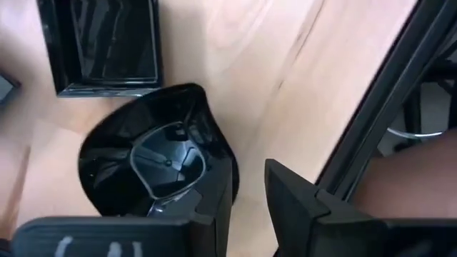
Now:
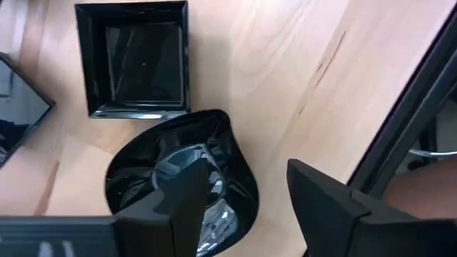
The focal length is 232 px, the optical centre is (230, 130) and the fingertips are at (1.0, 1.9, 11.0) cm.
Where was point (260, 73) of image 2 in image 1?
[236, 46]
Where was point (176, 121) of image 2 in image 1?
[150, 98]
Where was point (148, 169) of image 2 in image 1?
[117, 150]
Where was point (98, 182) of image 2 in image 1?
[71, 166]
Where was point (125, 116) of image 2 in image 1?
[94, 94]
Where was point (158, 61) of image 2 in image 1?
[128, 35]
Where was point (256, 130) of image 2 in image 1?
[234, 107]
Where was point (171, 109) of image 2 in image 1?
[144, 86]
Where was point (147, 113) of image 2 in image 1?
[118, 90]
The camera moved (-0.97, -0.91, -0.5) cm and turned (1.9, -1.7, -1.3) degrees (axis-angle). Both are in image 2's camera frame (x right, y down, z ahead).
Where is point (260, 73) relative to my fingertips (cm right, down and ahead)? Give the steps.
Same point in image 1: (236, 46)
Lens distortion: small
With the camera's turn undone = (236, 46) rotated by (-1.9, 1.7, 1.3) degrees = (245, 55)
Shift in y = 55 - 73 = -18 px
Pixels from centre = 55 - 130 = -75 px
Depth = (focal length · move down - pixels from centre · move ahead) / shift = (232 · (-0.91) - (-75) · (-0.5)) / (-18) = (-211.12 - 37.5) / (-18) = -248.62 / (-18) = 13.8 cm
Right of the camera = (x - centre x) · depth / focal length = (260 - 230) · 13.8 / 232 = 1.8 cm
Down from the camera = (y - centre y) · depth / focal length = (73 - 130) · 13.8 / 232 = -3.4 cm
From the fingertips = (right, down, depth) - fingertips = (1.8, -3.4, 13.8) - (1.0, 1.9, 11.0) = (0.8, -5.3, 2.8) cm
Would the fingertips close on that exact spot? no
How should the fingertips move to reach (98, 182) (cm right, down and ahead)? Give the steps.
Same point in image 1: (71, 166)
Lens distortion: small
With the camera's turn undone = (71, 166) rotated by (-1.9, 1.7, 1.3) degrees = (79, 170)
Shift in x = 79 - 98 = -19 px
Pixels from centre = 79 - 230 = -151 px
Depth = (focal length · move right - pixels from centre · move ahead) / shift = (232 · (-0.97) - (-151) · (-0.5)) / (-19) = (-225.04 - 75.5) / (-19) = -300.54 / (-19) = 15.8 cm
Right of the camera = (x - centre x) · depth / focal length = (98 - 230) · 15.8 / 232 = -9.0 cm
Down from the camera = (y - centre y) · depth / focal length = (182 - 130) · 15.8 / 232 = 3.5 cm
From the fingertips = (right, down, depth) - fingertips = (-9.0, 3.5, 15.8) - (1.0, 1.9, 11.0) = (-10.0, 1.6, 4.8) cm
Would the fingertips close on that exact spot? no
